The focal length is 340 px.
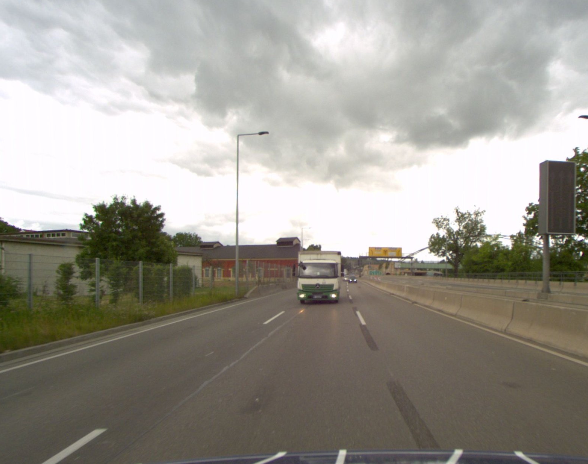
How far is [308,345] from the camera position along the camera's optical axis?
8062mm

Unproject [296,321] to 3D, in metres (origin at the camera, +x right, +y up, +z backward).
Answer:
(0.17, -3.36, -12.56)

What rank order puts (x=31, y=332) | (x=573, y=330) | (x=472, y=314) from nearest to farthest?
(x=573, y=330) → (x=31, y=332) → (x=472, y=314)

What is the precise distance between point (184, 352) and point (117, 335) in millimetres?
3421

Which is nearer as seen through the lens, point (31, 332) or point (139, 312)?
point (31, 332)

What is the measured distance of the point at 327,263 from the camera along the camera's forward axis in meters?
18.9

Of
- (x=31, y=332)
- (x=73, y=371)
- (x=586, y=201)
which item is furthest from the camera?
(x=586, y=201)

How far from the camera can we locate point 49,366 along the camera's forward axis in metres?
7.21

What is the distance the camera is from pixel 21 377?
6408 mm

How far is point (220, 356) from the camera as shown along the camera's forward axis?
7.43 m

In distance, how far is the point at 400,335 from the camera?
27.3 feet

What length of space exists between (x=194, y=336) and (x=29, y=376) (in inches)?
156

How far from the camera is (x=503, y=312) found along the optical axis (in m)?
8.09

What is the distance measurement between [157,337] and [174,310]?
538cm

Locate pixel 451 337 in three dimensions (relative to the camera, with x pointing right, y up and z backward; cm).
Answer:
(392, -261, -776)

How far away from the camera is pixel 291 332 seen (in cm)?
1011

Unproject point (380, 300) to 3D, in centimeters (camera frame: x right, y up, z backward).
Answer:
(526, -410, -1961)

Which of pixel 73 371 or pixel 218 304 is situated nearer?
pixel 73 371

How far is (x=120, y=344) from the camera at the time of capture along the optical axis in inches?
364

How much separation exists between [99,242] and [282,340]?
22.3 metres

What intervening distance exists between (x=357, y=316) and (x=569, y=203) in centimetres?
785

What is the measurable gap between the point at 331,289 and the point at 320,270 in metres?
1.95

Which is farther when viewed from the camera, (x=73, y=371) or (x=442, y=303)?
(x=442, y=303)
